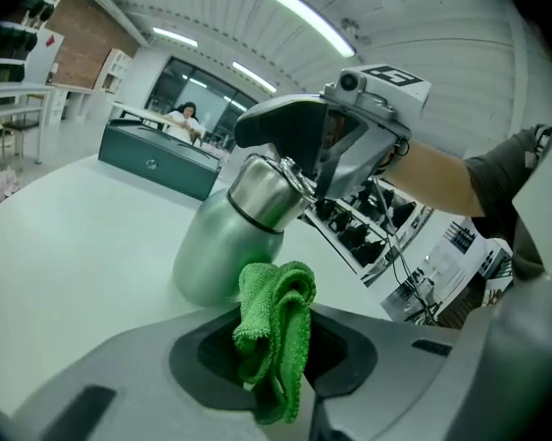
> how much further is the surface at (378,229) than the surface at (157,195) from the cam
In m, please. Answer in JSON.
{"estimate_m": 1.10}
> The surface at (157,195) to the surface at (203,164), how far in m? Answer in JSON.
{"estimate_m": 0.10}
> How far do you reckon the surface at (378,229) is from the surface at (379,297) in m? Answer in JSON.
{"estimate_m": 0.81}
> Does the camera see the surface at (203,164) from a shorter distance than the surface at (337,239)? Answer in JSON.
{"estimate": true}
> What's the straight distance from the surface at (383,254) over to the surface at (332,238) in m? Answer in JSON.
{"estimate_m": 0.68}
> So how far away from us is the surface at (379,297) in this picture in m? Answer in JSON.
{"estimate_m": 1.40}
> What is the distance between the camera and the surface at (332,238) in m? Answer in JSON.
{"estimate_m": 1.78}
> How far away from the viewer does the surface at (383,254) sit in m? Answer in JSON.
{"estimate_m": 1.15}
